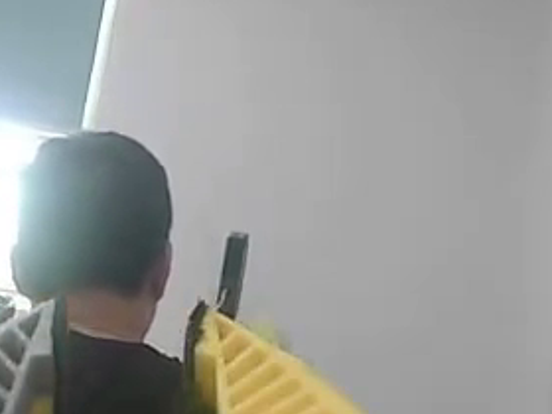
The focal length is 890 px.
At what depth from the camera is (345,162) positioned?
6.116ft

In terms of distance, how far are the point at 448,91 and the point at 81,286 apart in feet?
3.875

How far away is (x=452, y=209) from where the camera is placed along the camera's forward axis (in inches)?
72.05

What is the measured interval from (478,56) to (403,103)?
17.8 cm

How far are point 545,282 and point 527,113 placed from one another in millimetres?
358

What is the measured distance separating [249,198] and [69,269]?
1012mm

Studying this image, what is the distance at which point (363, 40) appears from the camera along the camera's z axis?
190.9cm

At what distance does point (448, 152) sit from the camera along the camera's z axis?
1.851 meters

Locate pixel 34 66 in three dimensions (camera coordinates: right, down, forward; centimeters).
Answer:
(-55.0, -32.2, 198.6)

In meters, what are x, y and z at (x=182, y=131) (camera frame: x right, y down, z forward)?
(-0.199, -0.162, 1.902)

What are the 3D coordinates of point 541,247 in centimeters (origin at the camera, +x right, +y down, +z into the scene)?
(48.1, 7.2, 173.8)

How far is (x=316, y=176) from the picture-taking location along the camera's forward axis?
1863 millimetres

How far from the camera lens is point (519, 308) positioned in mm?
1781

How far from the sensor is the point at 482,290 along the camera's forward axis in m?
1.796

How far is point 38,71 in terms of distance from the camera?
1.982 meters

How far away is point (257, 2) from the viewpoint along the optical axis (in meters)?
1.939
